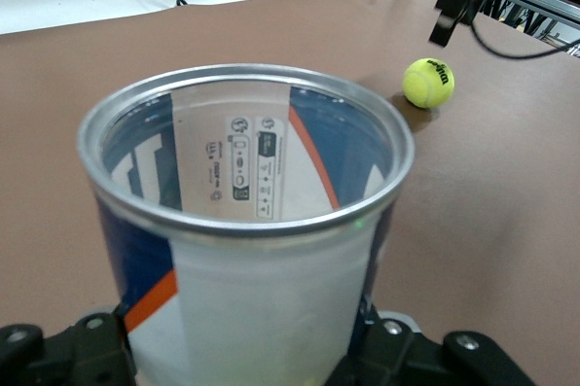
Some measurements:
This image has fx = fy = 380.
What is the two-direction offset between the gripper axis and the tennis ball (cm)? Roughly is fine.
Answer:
21 centimetres to the right, 13 centimetres up.
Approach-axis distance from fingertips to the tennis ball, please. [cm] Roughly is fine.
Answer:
34 centimetres.
